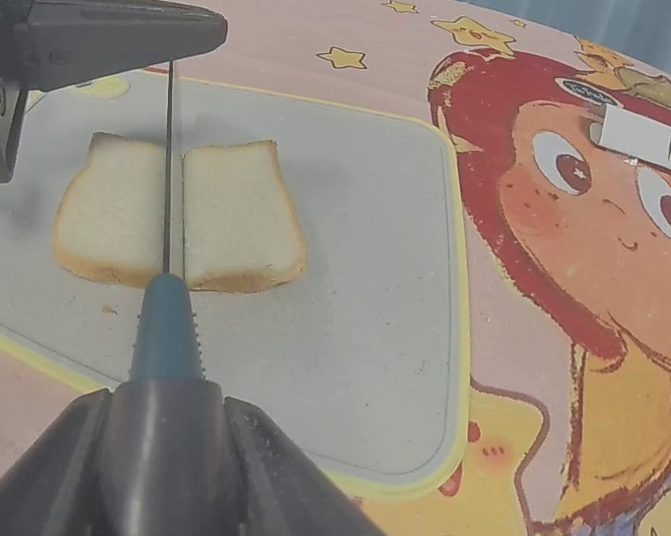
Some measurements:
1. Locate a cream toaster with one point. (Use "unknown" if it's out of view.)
unknown
